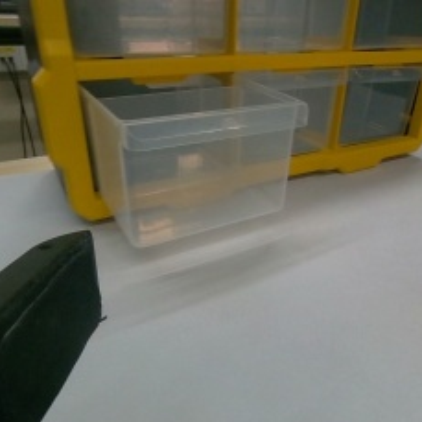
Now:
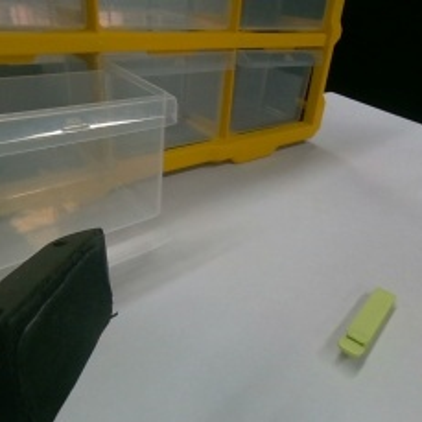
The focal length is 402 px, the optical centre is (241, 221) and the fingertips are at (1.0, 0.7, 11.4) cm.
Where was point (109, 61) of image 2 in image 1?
[243, 78]
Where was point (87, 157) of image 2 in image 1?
[216, 163]
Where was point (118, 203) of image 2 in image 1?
[245, 200]
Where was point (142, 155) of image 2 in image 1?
[267, 161]
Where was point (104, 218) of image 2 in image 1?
[231, 212]
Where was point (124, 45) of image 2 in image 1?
[255, 64]
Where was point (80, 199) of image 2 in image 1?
[209, 197]
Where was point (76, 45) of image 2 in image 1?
[218, 65]
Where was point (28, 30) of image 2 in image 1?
[183, 55]
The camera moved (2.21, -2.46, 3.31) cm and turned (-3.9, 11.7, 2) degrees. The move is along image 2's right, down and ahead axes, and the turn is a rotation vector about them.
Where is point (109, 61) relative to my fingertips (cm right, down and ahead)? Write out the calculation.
Same point in image 1: (243, 78)
Lens distortion: small
Without the rotation = (243, 78) rotated by (3.9, -11.7, -2) degrees = (153, 44)
Shift in x = 153 - 109 = 44 px
Pixels from centre = 153 - 241 = -88 px
Depth = (focal length * move right - pixels from centre * move ahead) / shift = (402 * 2.21 - (-88) * 3.31) / 44 = (888.42 - (-291.28)) / 44 = 1179.7 / 44 = 26.8 cm
Right of the camera = (x - centre x) * depth / focal length = (109 - 241) * 26.8 / 402 = -8.8 cm
Down from the camera = (y - centre y) * depth / focal length = (61 - 221) * 26.8 / 402 = -10.7 cm
Offset = (right, down, depth) - fingertips = (-8.8, -10.7, 26.8) - (1.0, 0.7, 11.4) = (-9.8, -11.4, 15.4) cm
Would the fingertips close on that exact spot? no
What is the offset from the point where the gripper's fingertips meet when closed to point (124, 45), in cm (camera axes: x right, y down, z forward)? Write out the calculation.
Same point in image 1: (255, 64)
Lens distortion: small
Without the rotation = (255, 64) rotated by (3.9, -11.7, -2) degrees = (165, 30)
Shift in x = 165 - 124 = 41 px
Pixels from centre = 165 - 241 = -76 px
Depth = (focal length * move right - pixels from centre * move ahead) / shift = (402 * 2.21 - (-76) * 3.31) / 41 = (888.42 - (-251.56)) / 41 = 1139.98 / 41 = 27.8 cm
Right of the camera ≈ -8.2 cm
Down from the camera ≈ -12.3 cm
Offset = (right, down, depth) - fingertips = (-8.2, -12.3, 27.8) - (1.0, 0.7, 11.4) = (-9.2, -13.0, 16.4) cm
Would the fingertips close on that exact spot? no
